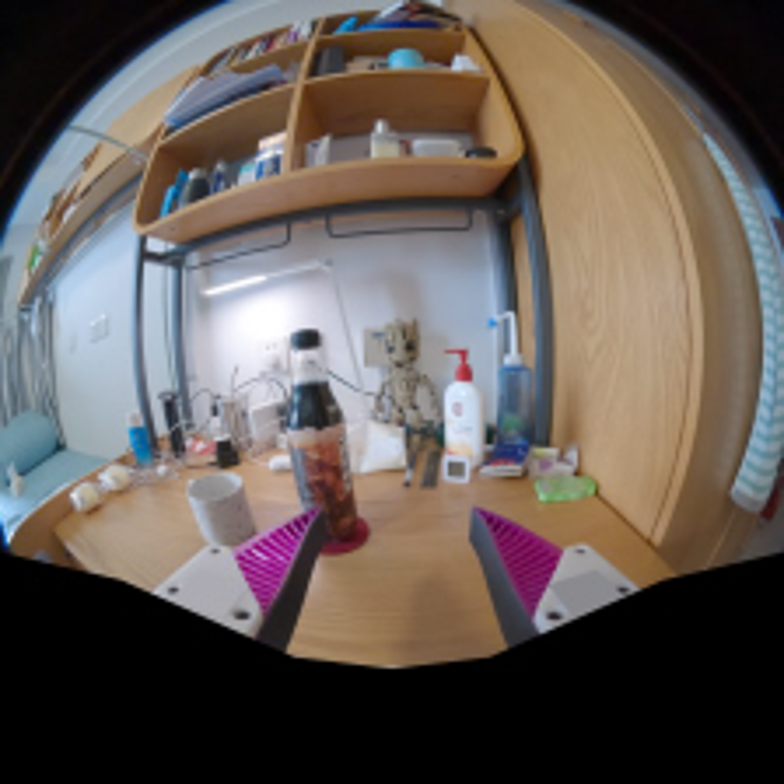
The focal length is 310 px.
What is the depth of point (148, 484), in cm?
43.7
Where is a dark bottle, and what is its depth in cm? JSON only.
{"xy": [316, 435], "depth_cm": 29.6}
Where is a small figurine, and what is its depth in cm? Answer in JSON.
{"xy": [404, 383], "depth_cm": 58.5}
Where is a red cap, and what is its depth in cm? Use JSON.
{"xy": [463, 372], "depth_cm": 49.5}
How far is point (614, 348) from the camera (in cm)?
32.1
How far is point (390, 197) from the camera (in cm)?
54.2
